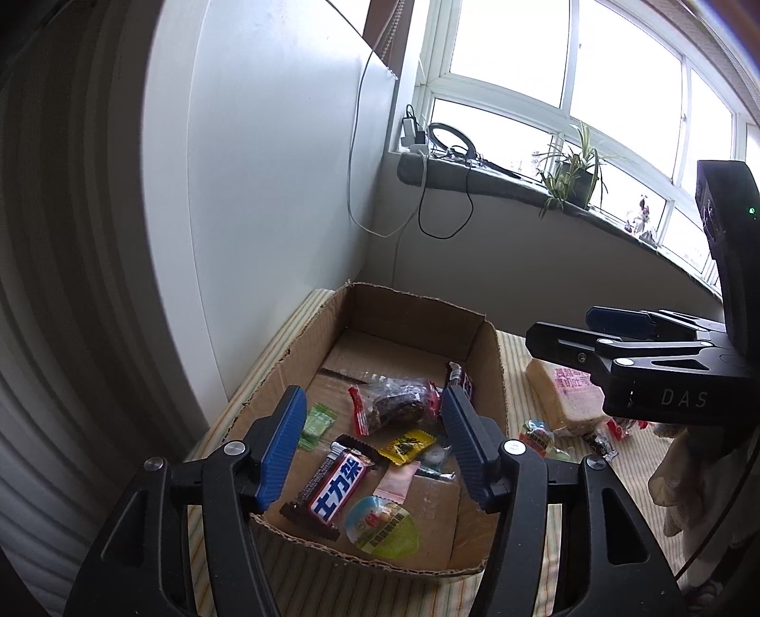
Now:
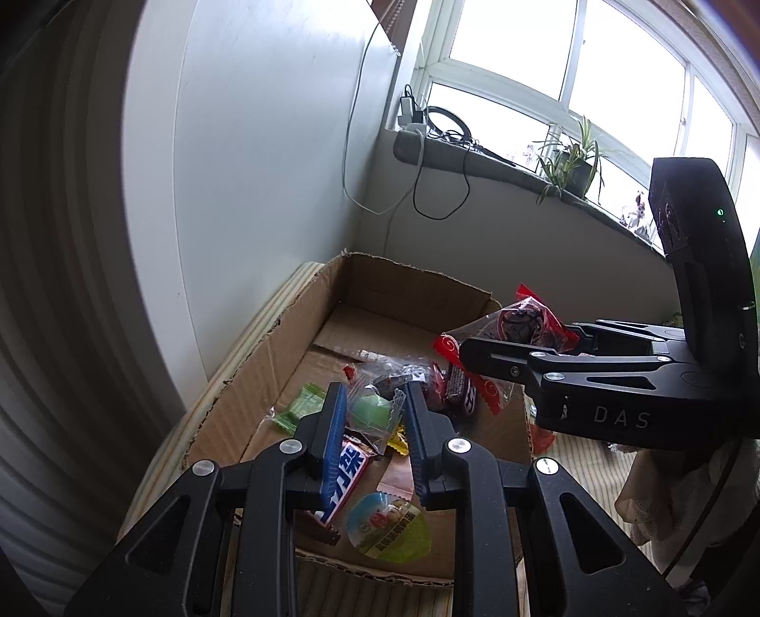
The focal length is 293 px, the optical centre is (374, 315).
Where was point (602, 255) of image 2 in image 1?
[607, 264]
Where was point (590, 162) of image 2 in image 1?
[591, 170]
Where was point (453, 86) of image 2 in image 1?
[455, 101]
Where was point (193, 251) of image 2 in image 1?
[212, 292]
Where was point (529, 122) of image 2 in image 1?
[532, 132]
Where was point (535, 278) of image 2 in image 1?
[536, 294]
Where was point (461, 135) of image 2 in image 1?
[466, 150]
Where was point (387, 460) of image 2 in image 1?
[384, 469]
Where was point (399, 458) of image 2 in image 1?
[395, 468]
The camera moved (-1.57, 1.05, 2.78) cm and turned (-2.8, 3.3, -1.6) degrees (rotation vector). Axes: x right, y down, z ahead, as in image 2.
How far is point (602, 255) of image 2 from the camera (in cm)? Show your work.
In image 1: (607, 264)
Lens distortion: too large to triangulate
Depth by eye: about 63.0 cm
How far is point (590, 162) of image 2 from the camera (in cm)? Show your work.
In image 1: (591, 170)
Lens distortion: too large to triangulate
Depth by eye: about 54.8 cm
